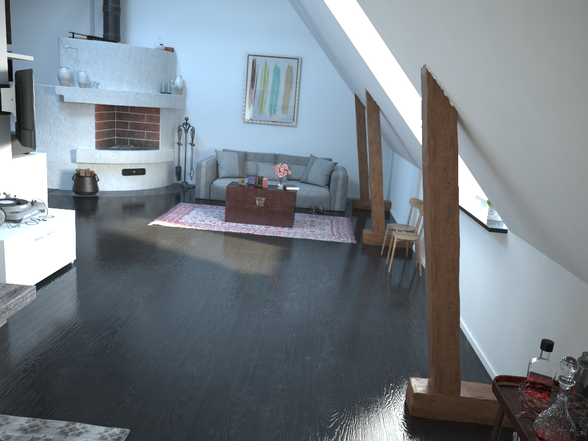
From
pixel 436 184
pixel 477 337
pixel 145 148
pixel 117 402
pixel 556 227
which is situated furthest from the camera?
pixel 145 148

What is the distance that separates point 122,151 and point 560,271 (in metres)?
7.07

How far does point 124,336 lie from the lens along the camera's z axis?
347cm

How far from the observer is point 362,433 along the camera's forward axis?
8.65 ft

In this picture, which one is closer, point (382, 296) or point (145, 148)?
point (382, 296)

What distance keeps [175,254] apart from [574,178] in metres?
4.29

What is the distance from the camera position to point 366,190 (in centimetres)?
839

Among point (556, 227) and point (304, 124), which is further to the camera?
point (304, 124)

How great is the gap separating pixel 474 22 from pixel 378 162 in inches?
181

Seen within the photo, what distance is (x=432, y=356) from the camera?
275cm

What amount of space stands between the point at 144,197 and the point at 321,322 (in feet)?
16.1

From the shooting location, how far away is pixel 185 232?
20.2 ft

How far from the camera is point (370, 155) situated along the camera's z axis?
6068 mm

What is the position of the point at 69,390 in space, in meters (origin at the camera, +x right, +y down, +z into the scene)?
(-1.23, 0.93, 2.80)

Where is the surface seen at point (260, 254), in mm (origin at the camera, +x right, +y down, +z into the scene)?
(-365, 371, 5531)

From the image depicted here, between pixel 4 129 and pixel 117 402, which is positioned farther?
pixel 4 129

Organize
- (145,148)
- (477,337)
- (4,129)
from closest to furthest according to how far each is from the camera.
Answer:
(477,337), (4,129), (145,148)

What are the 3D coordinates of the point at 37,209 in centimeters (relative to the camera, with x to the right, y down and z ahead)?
(-222, -10, 441)

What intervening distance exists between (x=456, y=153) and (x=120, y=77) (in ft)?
22.4

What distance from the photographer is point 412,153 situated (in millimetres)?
5822

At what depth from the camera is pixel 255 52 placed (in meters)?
8.88

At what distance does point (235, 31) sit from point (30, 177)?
501 centimetres

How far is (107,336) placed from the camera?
344 cm
